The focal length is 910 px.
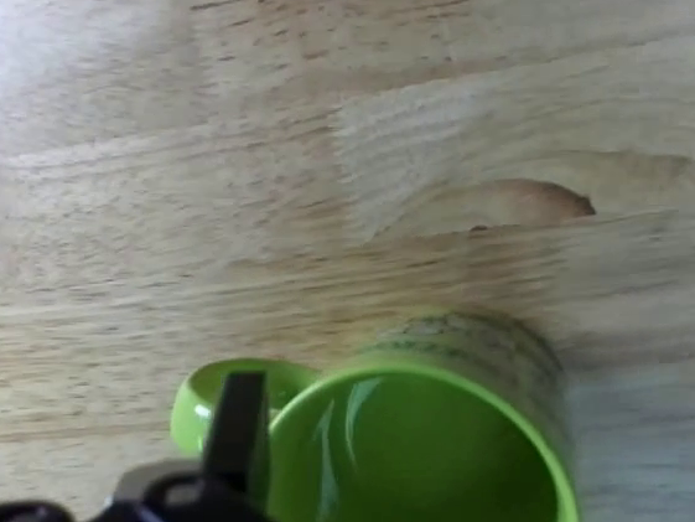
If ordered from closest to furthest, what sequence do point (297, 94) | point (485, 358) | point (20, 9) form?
point (485, 358) → point (297, 94) → point (20, 9)

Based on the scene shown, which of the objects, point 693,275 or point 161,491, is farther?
point 693,275

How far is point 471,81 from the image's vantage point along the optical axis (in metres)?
0.300

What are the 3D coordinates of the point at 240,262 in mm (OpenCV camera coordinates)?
(-38, 1, 326)

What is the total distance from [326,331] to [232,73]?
9.6cm

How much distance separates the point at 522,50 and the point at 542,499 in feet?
0.472

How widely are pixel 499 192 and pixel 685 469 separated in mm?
110

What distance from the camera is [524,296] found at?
304mm

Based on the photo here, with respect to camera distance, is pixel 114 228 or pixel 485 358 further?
pixel 114 228

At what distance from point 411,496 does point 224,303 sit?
0.096 m

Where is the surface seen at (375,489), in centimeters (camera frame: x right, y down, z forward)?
(1.0, 8.1, 31.7)

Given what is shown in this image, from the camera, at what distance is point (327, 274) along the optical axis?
0.319m

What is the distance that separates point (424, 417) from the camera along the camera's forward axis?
31.2 cm

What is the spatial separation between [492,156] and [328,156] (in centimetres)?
5.6

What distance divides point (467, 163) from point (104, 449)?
0.576 feet

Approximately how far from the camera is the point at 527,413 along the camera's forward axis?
0.217m

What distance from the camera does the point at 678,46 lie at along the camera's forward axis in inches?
11.21

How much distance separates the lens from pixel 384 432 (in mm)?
315

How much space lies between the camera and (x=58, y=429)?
35.2 cm

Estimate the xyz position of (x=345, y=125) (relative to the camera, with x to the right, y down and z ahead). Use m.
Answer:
(-0.001, -0.046, 0.312)

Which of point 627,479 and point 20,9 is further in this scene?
point 20,9

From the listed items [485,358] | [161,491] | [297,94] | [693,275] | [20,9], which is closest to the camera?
[161,491]

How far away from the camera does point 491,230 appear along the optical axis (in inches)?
11.98
